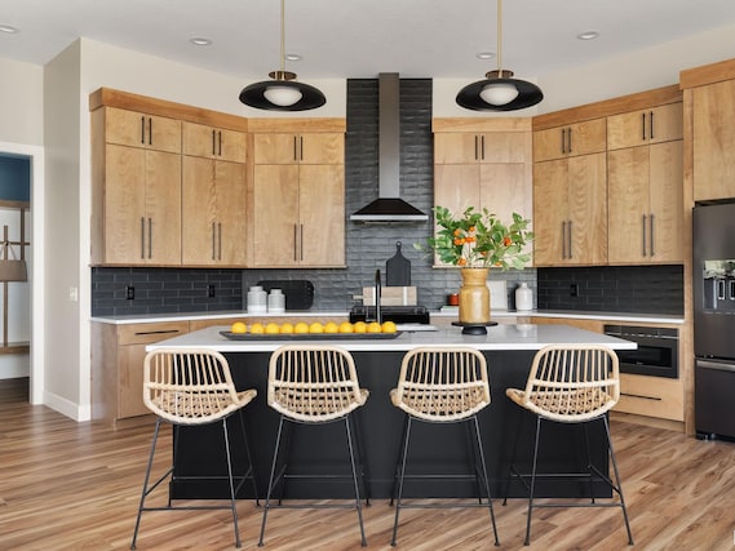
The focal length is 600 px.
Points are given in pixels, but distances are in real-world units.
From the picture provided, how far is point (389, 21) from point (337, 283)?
2.54m

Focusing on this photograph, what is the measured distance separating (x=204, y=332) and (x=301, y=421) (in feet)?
3.73

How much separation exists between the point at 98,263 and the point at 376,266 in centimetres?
252

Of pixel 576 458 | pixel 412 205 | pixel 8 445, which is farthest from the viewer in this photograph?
pixel 412 205

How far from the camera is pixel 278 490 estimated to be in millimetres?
3106

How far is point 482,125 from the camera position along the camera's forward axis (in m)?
5.74

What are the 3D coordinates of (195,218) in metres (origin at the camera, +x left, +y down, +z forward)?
(1.55, -0.51, 5.50)

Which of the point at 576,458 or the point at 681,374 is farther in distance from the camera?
the point at 681,374

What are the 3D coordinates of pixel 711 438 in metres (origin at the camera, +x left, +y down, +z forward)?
(-2.44, 1.16, 4.23)

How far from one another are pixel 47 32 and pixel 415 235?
11.8 ft

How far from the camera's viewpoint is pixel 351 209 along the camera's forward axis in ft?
19.9

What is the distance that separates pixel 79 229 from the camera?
5.07m

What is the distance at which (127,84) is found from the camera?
5.30m

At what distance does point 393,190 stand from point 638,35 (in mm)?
2475

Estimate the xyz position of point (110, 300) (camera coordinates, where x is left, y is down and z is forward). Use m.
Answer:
(2.21, 0.21, 5.25)

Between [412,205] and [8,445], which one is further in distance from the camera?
[412,205]

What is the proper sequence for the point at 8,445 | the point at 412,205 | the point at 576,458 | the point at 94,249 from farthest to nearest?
the point at 412,205, the point at 94,249, the point at 8,445, the point at 576,458

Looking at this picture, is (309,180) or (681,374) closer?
(681,374)

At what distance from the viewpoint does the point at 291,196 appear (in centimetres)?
588

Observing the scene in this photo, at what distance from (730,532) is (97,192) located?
192 inches

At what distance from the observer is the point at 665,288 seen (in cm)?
518

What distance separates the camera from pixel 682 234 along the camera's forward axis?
468cm

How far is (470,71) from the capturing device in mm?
5829
